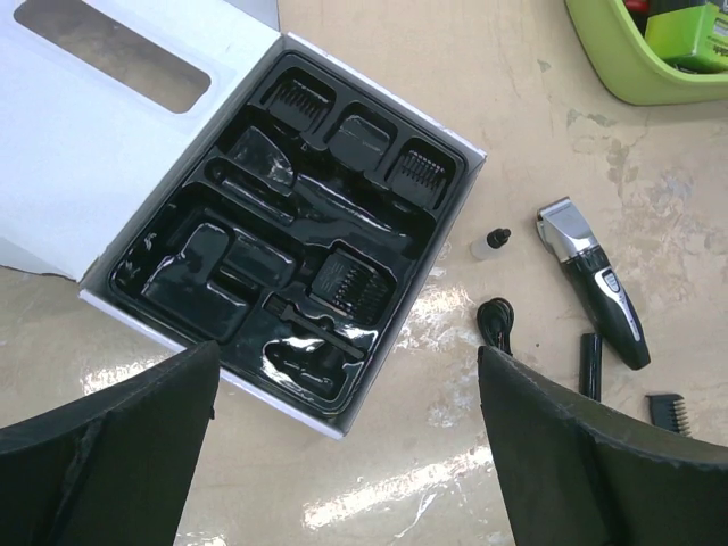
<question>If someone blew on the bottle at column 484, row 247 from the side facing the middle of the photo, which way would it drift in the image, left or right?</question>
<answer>Right</answer>
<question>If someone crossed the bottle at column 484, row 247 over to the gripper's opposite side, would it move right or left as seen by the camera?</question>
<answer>Left</answer>
